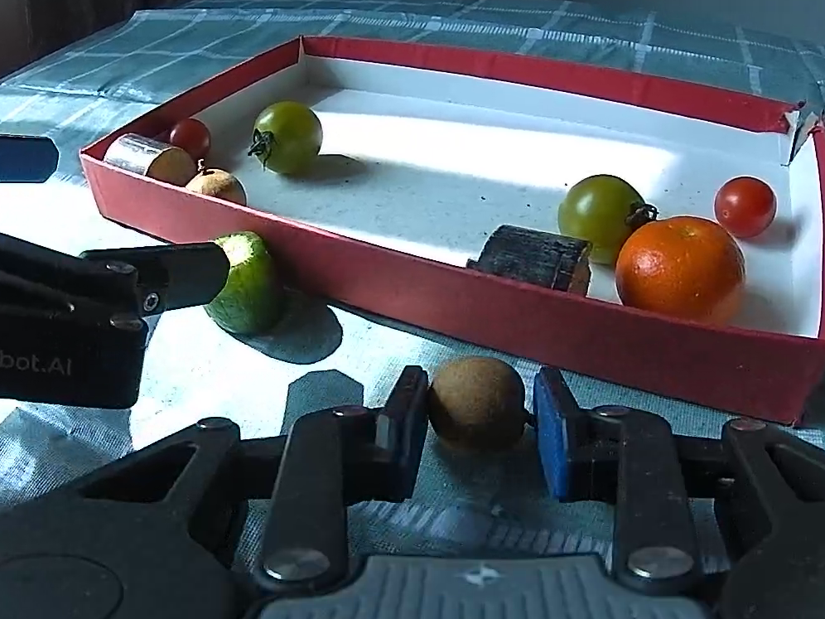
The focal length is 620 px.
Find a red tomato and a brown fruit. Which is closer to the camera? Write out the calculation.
Red tomato: pixel (745, 202), depth ≈ 23.9 cm
Brown fruit: pixel (475, 404), depth ≈ 12.8 cm
Depths: 12.8 < 23.9
Closer to the camera: brown fruit
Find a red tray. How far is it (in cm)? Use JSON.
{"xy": [759, 370], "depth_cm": 15.7}
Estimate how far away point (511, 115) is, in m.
0.346
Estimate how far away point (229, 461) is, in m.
0.078
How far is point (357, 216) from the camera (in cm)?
26.2
